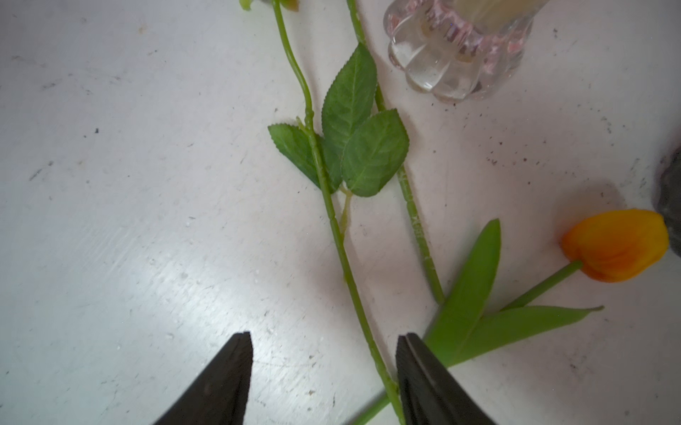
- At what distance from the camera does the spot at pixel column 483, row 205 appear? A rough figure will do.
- 0.16 m
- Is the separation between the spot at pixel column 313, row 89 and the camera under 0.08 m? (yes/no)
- No
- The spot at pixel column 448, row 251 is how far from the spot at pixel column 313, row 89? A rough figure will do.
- 0.13 m
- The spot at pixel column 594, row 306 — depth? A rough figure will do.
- 0.16 m
